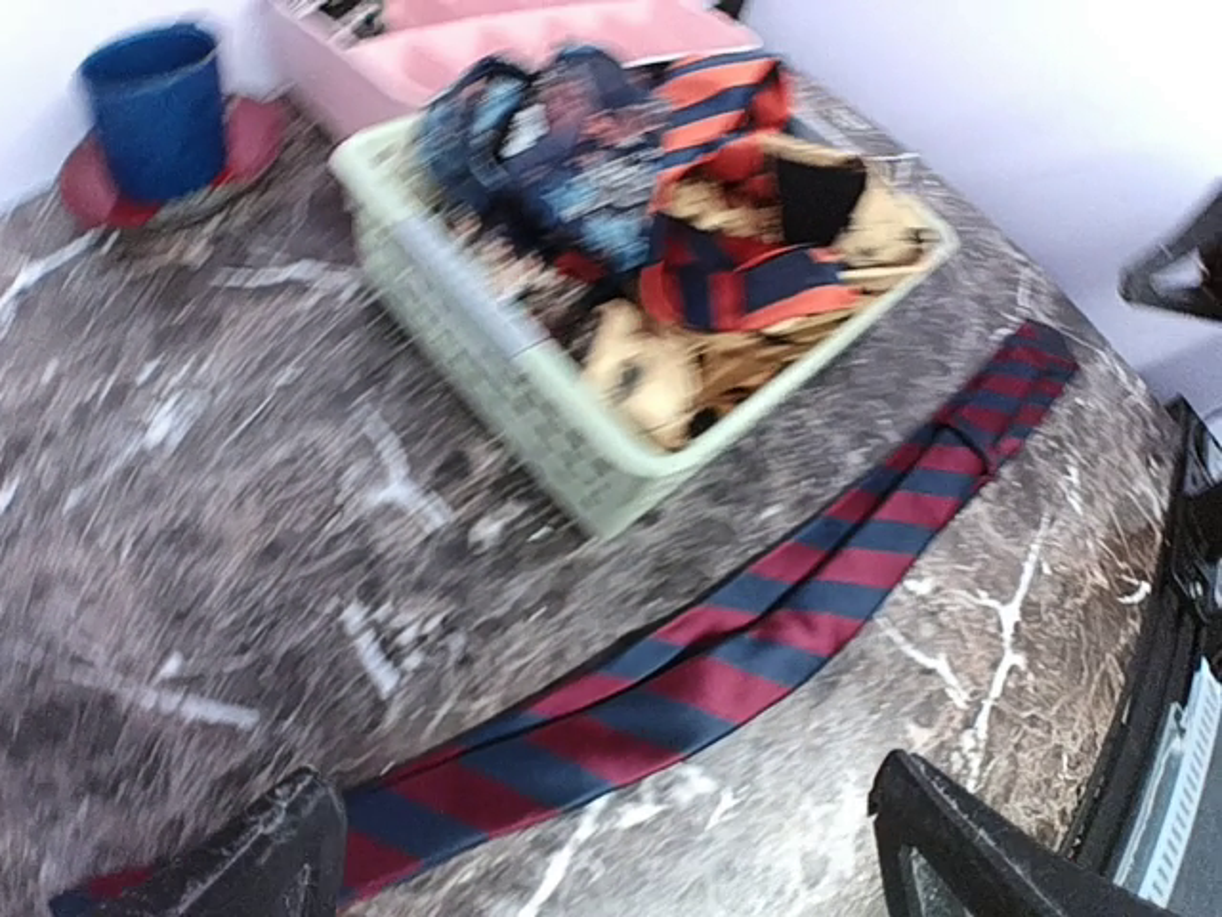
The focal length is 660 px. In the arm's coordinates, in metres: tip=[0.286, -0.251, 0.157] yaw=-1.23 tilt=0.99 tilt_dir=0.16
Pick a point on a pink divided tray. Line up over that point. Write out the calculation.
Pink divided tray: at (354, 86)
Where the gripper would land: (504, 811)
Error right in the image: about -0.121 m
Error up in the image: about 0.345 m
Image right, in the arm's axes = (cos(yaw), sin(yaw)) = (cos(-1.23), sin(-1.23)) = (0.334, -0.942)
Image up, in the arm's axes = (-sin(yaw), cos(yaw)) = (0.942, 0.334)
Move = error right * image right + error up * image up = -0.121 * (0.334, -0.942) + 0.345 * (0.942, 0.334) = (0.285, 0.229) m
New position = tip + move = (0.286, -0.251) + (0.285, 0.229) = (0.571, -0.022) m
Distance to move = sqrt(0.285^2 + 0.229^2) = 0.366 m
Lined up to begin with (within 0.02 m)? 0.366 >= 0.02, so no
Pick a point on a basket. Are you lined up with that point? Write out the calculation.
Basket: at (537, 381)
Where the gripper would land: (504, 811)
Error right in the image: about -0.004 m
Error up in the image: about 0.131 m
Image right, in the arm's axes = (cos(yaw), sin(yaw)) = (cos(-1.23), sin(-1.23)) = (0.334, -0.942)
Image up, in the arm's axes = (-sin(yaw), cos(yaw)) = (0.942, 0.334)
Move = error right * image right + error up * image up = -0.004 * (0.334, -0.942) + 0.131 * (0.942, 0.334) = (0.122, 0.048) m
New position = tip + move = (0.286, -0.251) + (0.122, 0.048) = (0.408, -0.203) m
Distance to move = sqrt(0.122^2 + 0.048^2) = 0.131 m
Lined up (within 0.02 m)? 0.131 >= 0.02, so no
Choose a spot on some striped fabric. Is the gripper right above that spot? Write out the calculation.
Striped fabric: at (707, 281)
Where the gripper would land: (504, 811)
Error right in the image: about 0.068 m
Error up in the image: about 0.207 m
Image right, in the arm's axes = (cos(yaw), sin(yaw)) = (cos(-1.23), sin(-1.23)) = (0.334, -0.942)
Image up, in the arm's axes = (-sin(yaw), cos(yaw)) = (0.942, 0.334)
Move = error right * image right + error up * image up = 0.068 * (0.334, -0.942) + 0.207 * (0.942, 0.334) = (0.218, 0.005) m
New position = tip + move = (0.286, -0.251) + (0.218, 0.005) = (0.504, -0.246) m
Distance to move = sqrt(0.218^2 + 0.005^2) = 0.218 m
Lined up (within 0.02 m)? 0.218 >= 0.02, so no
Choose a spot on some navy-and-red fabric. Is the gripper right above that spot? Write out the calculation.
Navy-and-red fabric: at (728, 658)
Where the gripper would land: (504, 811)
Error right in the image: about 0.086 m
Error up in the image: about 0.061 m
Image right, in the arm's axes = (cos(yaw), sin(yaw)) = (cos(-1.23), sin(-1.23)) = (0.334, -0.942)
Image up, in the arm's axes = (-sin(yaw), cos(yaw)) = (0.942, 0.334)
Move = error right * image right + error up * image up = 0.086 * (0.334, -0.942) + 0.061 * (0.942, 0.334) = (0.086, -0.061) m
New position = tip + move = (0.286, -0.251) + (0.086, -0.061) = (0.372, -0.312) m
Distance to move = sqrt(0.086^2 + (-0.061)^2) = 0.105 m
Lined up (within 0.02 m)? 0.105 >= 0.02, so no
